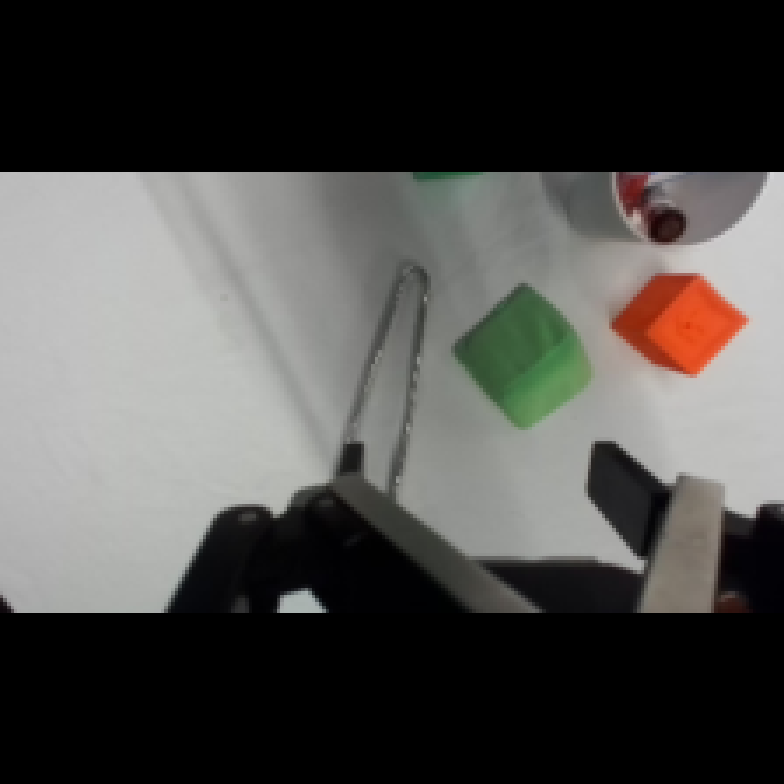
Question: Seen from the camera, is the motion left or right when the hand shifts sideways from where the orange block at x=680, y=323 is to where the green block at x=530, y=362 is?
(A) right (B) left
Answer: B

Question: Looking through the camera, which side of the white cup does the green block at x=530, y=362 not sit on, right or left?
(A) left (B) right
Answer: B

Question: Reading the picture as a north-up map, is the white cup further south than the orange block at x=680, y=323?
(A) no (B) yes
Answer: A

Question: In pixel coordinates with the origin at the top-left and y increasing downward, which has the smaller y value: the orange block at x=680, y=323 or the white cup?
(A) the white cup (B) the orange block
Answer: A

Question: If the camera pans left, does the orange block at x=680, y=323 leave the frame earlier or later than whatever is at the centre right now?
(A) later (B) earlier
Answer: B

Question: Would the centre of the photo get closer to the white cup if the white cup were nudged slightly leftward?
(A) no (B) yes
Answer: B

